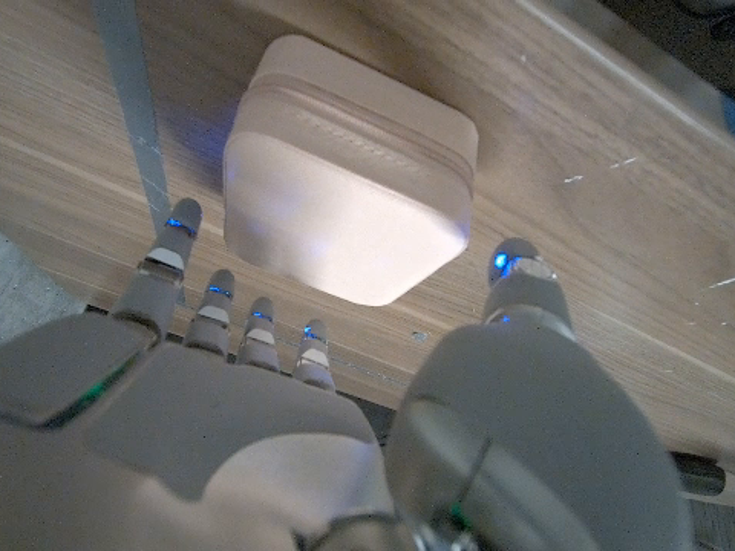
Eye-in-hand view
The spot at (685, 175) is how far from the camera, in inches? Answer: 5.8 in
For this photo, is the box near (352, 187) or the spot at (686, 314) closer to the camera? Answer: the box near (352, 187)
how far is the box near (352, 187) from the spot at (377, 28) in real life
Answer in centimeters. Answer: 5.0 cm
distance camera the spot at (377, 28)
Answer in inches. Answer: 4.7 in
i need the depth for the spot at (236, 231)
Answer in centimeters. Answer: 15.2 cm
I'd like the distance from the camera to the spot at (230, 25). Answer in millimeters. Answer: 124 mm
